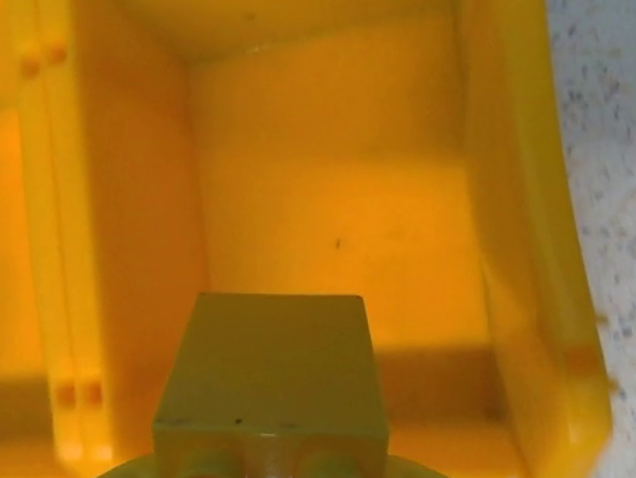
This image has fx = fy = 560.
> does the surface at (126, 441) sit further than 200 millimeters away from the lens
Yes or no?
no
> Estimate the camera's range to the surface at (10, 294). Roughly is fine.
227 millimeters
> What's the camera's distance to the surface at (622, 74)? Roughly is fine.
193 millimeters
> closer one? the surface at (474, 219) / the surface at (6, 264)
the surface at (474, 219)
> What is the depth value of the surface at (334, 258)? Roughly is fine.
204 millimeters
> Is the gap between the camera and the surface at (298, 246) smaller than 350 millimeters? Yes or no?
yes
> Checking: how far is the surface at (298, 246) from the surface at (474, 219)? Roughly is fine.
62 millimeters
